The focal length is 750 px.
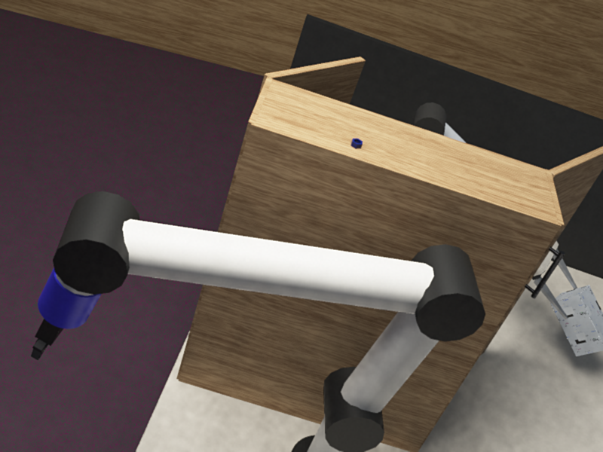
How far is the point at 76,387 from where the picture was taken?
8.102 ft

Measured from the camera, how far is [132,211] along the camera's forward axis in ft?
3.370

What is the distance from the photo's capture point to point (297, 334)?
1317mm

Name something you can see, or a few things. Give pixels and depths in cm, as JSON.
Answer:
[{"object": "box", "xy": [581, 320], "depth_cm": 170.5}]

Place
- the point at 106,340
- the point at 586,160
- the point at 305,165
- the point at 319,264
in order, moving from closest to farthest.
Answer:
1. the point at 319,264
2. the point at 305,165
3. the point at 586,160
4. the point at 106,340

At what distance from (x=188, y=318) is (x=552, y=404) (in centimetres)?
153.4

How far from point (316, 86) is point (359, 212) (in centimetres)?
28.7

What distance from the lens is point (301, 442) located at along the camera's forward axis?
4.471 ft

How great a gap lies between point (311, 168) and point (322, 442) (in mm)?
481

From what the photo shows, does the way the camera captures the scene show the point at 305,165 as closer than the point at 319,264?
No

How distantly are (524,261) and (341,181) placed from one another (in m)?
0.312

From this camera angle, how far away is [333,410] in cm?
120.4

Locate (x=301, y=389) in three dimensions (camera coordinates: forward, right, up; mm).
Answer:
(1400, 1, -306)

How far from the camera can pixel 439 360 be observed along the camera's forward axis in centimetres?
130.6

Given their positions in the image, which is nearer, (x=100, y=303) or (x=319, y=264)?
(x=319, y=264)

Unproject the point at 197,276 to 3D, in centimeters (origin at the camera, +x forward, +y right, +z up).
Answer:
(100.3, -14.0, -6.8)

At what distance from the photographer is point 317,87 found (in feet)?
4.323

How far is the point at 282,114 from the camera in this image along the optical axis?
3.707ft
